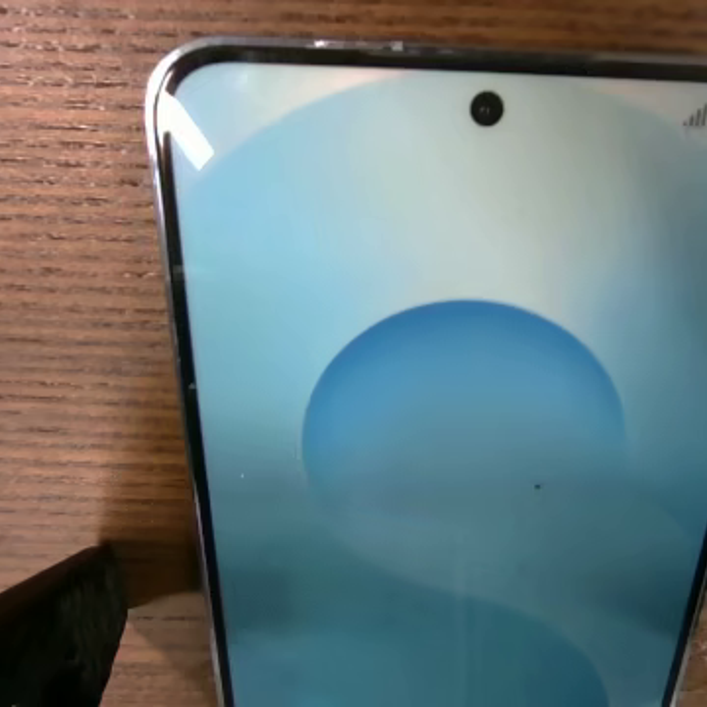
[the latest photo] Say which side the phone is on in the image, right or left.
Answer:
right
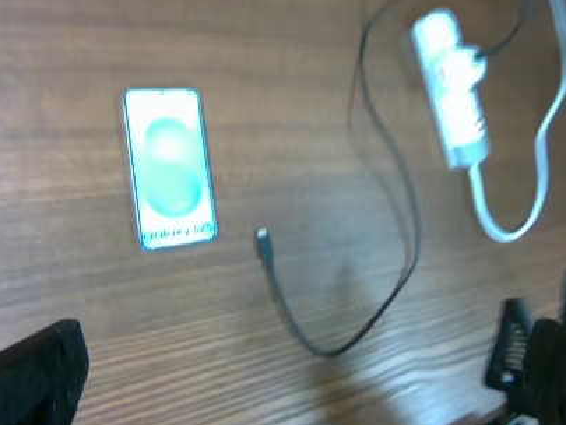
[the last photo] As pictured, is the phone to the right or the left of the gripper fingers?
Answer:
left
